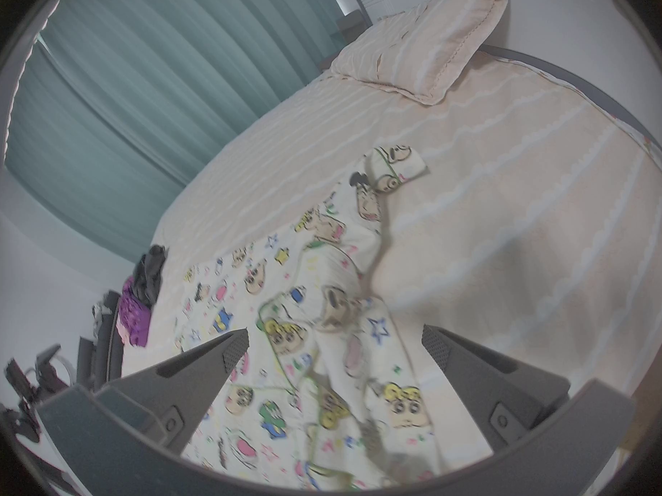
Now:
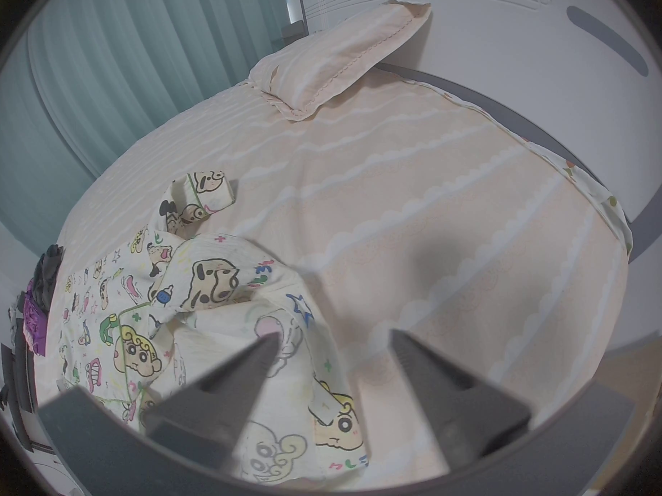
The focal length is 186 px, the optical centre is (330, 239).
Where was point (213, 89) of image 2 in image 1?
[287, 91]
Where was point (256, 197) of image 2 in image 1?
[443, 173]
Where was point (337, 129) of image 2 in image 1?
[476, 112]
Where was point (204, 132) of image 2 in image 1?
[322, 123]
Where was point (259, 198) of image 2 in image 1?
[447, 174]
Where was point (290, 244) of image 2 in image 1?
[500, 210]
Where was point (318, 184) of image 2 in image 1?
[495, 161]
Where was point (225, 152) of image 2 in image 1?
[372, 137]
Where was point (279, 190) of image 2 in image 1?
[463, 166]
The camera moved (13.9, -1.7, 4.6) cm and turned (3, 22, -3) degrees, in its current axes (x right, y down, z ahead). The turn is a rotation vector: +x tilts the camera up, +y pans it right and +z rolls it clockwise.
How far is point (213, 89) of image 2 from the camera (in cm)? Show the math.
In image 1: (287, 91)
Lens distortion: too large to triangulate
Depth ≈ 90.2 cm
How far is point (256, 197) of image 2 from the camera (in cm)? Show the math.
In image 1: (443, 173)
Lens distortion: too large to triangulate
Depth ≈ 19.6 cm
